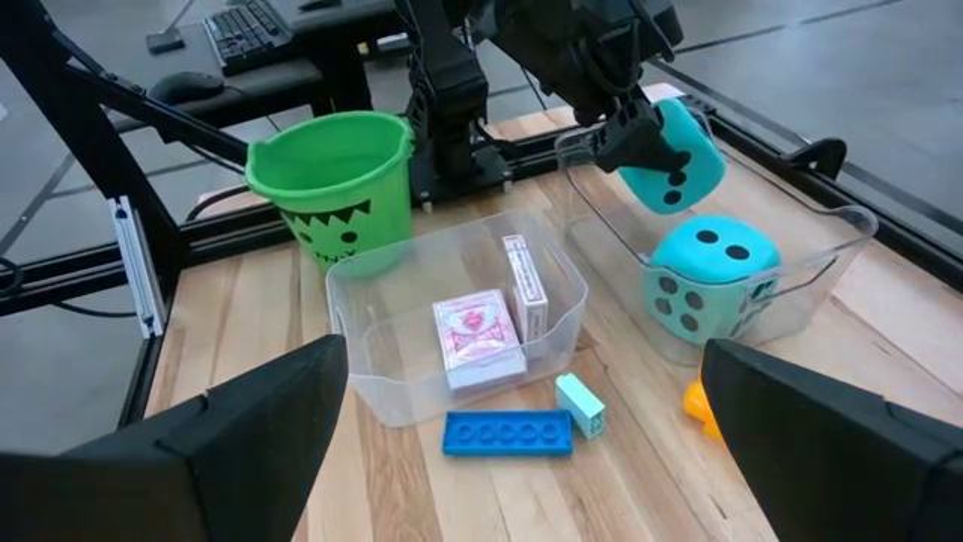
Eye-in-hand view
Turn the image a quarter turn anticlockwise: which of the cyan foam die at (713, 250) or the green plastic cup is then nearer the left-hand edge?
Answer: The green plastic cup
Were the wrist camera rolled upside down about its lens axis, would the green plastic cup show up to the right or left of the cyan foam die at (713, 250)?
Answer: Right
Does nudging the blue brick at (486, 434) toward the right edge of the picture mean closing in on the cyan foam die at (713, 250) sideways?
Answer: Yes
Which way, rightward or leftward in the camera's view, must the blue brick at (486, 434) be slid to knock into the green plastic cup?
Answer: Leftward
If a ripple spread out evenly in all directions from the camera, which object would it pass second, the blue brick at (486, 434) or the green plastic cup?
Answer: The green plastic cup
